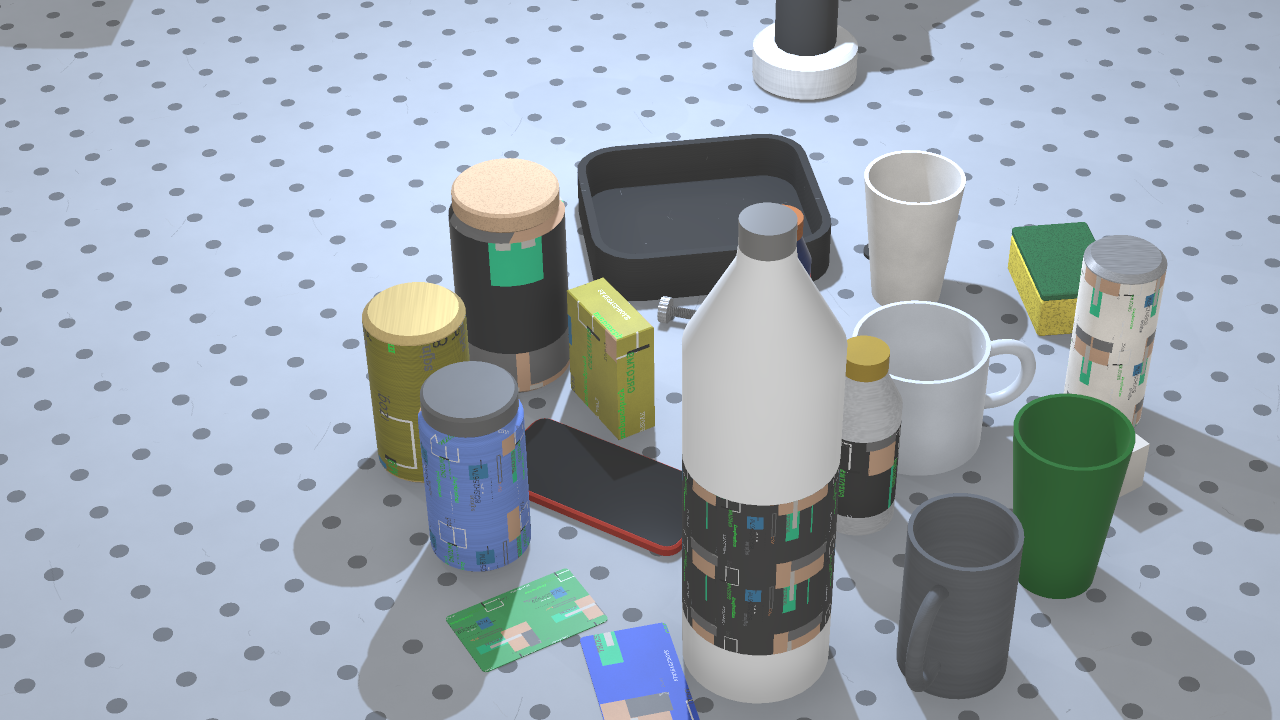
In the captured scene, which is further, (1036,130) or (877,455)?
(1036,130)

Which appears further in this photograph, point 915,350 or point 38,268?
point 38,268

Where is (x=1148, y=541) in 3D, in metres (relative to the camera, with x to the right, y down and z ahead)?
(0.323, 0.115, 1.306)

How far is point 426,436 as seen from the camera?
1.233 m

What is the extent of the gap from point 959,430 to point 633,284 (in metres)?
0.288

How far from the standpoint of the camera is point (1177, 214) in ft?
5.246

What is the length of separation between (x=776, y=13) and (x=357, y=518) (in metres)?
0.636

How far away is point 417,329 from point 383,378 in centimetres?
4.3

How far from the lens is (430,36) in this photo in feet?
6.035

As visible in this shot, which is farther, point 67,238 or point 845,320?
point 67,238

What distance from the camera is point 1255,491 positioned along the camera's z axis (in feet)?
4.405

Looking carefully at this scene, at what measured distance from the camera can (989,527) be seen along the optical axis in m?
1.195

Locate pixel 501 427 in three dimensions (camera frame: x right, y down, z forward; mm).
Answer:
(-83, 40, 1227)

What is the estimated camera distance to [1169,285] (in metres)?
1.525

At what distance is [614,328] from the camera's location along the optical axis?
1349 millimetres

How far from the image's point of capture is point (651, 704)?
120.1 centimetres

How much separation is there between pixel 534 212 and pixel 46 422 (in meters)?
0.374
